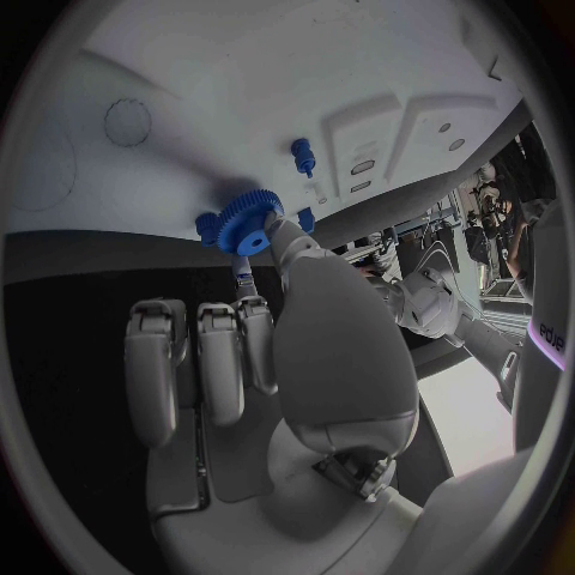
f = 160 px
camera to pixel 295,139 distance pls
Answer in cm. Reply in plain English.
Measured from the camera, pixel 295,139 is 9.1 centimetres away.
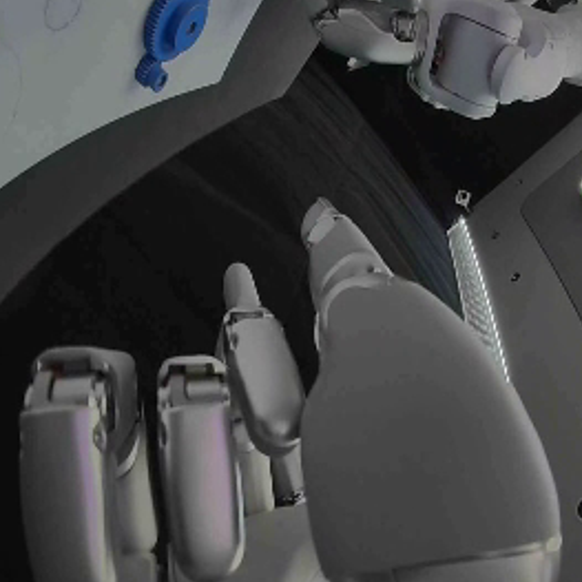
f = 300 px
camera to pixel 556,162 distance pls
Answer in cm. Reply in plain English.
Measured from the camera, pixel 556,162 is 199.6 centimetres away.
